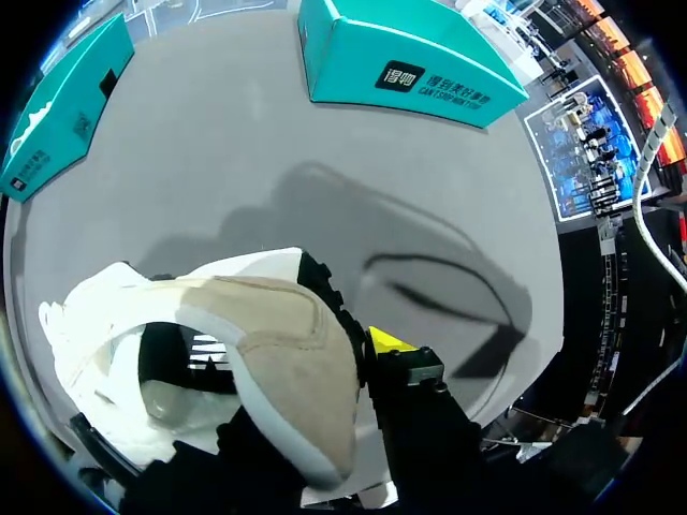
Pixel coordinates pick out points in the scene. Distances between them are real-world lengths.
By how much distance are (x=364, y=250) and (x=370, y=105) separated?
22.3 centimetres

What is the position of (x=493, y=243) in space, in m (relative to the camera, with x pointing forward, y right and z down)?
(0.330, 0.246, -0.007)

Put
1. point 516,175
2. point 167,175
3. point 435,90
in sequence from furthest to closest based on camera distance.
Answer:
point 516,175, point 435,90, point 167,175

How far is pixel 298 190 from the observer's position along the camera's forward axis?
0.820ft

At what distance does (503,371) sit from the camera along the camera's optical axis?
1.013 ft

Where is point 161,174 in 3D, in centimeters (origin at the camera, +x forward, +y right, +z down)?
(20.1, -23.2, -9.0)

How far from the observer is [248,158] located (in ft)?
0.779

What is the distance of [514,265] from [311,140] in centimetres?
40.5

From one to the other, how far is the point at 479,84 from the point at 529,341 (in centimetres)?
50.2

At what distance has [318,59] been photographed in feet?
0.705

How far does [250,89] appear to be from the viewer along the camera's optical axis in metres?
0.248

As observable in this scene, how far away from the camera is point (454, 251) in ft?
0.988

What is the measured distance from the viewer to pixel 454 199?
0.316 m

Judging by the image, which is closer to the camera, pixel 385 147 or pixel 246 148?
pixel 246 148

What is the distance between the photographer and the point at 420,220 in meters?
0.291

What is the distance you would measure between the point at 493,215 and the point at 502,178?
0.346 feet

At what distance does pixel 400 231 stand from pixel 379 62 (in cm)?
21.7

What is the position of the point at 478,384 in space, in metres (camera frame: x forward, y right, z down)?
(0.287, 0.220, 0.233)

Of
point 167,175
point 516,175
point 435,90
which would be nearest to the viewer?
point 167,175

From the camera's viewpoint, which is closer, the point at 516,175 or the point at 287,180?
the point at 287,180

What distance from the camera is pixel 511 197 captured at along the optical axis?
370 mm

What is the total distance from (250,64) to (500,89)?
1.333 feet

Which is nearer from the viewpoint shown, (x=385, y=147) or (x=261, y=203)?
(x=261, y=203)
